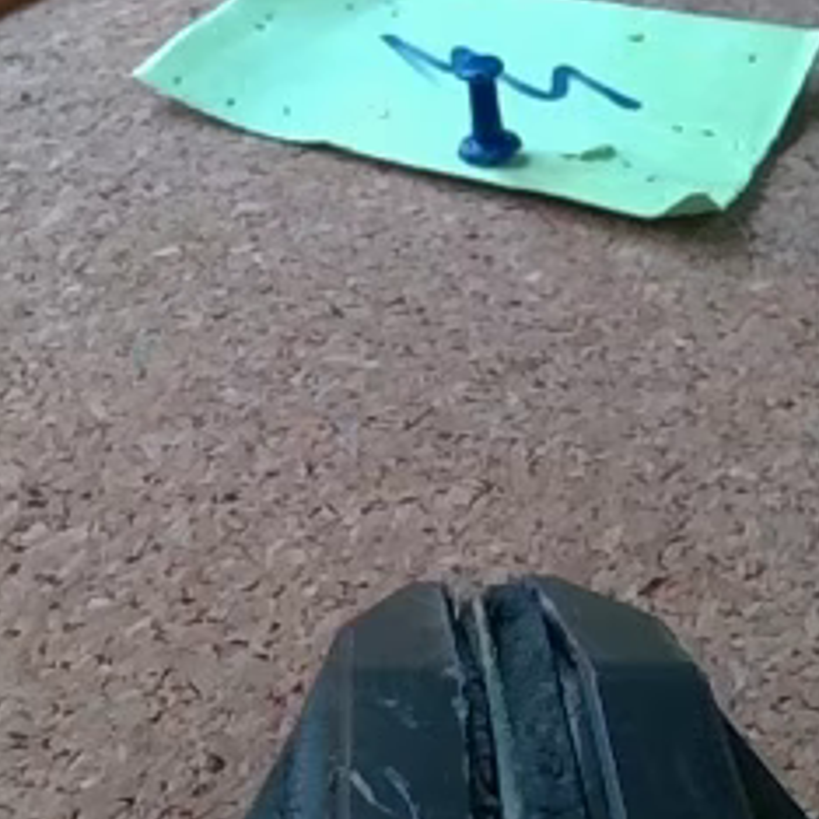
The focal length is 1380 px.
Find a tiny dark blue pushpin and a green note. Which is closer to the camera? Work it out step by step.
Tiny dark blue pushpin: pixel (491, 145), depth ~ 17.8 cm
Green note: pixel (292, 61), depth ~ 19.8 cm
Comparison: 17.8 < 19.8
Closer: tiny dark blue pushpin
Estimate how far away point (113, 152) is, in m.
0.181
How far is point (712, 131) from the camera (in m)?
0.182
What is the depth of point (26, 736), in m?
0.114
